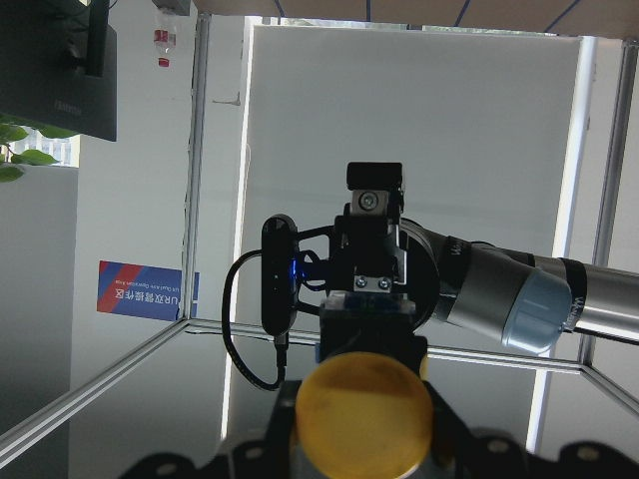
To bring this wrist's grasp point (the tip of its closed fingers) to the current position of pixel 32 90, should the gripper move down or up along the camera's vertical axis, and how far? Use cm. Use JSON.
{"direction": "up", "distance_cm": 38.1}

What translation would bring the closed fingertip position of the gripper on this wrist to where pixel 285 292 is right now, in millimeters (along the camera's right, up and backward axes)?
(-38, 19, -175)

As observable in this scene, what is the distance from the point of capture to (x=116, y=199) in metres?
2.59

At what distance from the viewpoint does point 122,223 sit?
260.0 centimetres

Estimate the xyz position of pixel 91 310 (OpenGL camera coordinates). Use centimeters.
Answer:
(-131.9, -40.9, -265.9)

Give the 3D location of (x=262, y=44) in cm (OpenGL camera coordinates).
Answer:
(-32.3, 105.9, -251.7)

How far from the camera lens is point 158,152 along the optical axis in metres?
2.55

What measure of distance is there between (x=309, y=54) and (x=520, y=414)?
7.245 feet

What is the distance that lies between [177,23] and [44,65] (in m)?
0.49

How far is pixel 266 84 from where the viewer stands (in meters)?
2.53

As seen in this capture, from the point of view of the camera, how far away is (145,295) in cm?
261.7

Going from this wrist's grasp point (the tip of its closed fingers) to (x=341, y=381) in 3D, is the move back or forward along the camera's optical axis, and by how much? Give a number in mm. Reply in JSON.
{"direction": "back", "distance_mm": 27}

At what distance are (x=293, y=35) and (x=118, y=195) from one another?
1.30 metres

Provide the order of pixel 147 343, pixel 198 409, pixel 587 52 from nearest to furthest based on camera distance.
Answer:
pixel 147 343 < pixel 587 52 < pixel 198 409

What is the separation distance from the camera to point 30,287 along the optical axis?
2747 millimetres

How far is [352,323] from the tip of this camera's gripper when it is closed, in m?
0.04

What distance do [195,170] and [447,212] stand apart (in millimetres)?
1541

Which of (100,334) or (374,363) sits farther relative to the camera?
(100,334)

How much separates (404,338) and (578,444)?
84 mm

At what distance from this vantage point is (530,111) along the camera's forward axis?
2.40 meters

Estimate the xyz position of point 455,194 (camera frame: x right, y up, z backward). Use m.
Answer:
(0.714, 0.242, -2.473)

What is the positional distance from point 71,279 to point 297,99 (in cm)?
167.6

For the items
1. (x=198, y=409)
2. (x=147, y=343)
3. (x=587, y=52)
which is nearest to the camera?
(x=147, y=343)

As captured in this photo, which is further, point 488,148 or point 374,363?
point 488,148

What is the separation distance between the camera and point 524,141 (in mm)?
2416

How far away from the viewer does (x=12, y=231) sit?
2.73m
